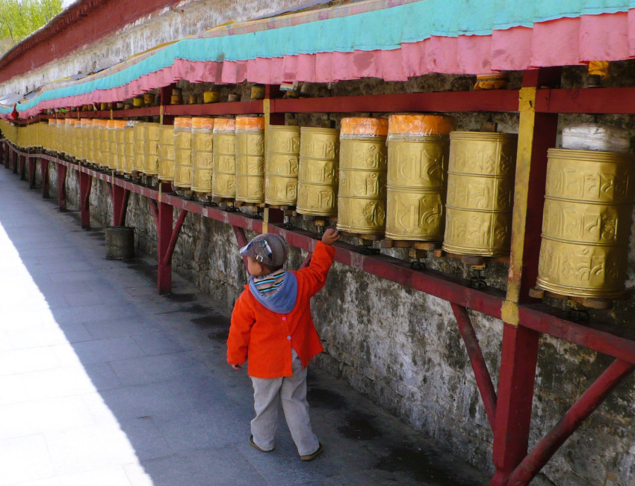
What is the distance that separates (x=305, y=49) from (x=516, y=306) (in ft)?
5.36

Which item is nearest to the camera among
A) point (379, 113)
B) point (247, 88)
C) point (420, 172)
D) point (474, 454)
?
point (420, 172)

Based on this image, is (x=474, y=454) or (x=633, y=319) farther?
(x=474, y=454)

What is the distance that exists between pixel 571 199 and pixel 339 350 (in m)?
2.92

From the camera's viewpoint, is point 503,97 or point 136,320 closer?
point 503,97

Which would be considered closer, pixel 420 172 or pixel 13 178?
pixel 420 172

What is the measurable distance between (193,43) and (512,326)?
9.66ft

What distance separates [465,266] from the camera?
371cm

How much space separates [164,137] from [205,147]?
1311mm

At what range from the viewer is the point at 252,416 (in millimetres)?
4316

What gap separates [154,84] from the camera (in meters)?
5.46

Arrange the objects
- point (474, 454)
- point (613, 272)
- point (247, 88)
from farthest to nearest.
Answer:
point (247, 88) → point (474, 454) → point (613, 272)

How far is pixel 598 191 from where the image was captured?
2.32 metres

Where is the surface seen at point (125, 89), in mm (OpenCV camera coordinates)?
(-1858, -1483, 6426)

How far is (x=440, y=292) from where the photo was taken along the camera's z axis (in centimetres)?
310

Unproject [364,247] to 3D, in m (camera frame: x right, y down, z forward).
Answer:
(0.27, 0.03, 3.72)

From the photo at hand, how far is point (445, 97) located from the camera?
3.09 meters

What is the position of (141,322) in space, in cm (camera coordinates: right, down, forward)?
(-170, 77, 643)

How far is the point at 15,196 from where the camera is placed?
1703 centimetres

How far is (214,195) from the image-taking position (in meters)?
4.95

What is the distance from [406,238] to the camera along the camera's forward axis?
308cm

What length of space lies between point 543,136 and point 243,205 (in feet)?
8.49

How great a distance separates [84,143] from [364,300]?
7176 millimetres
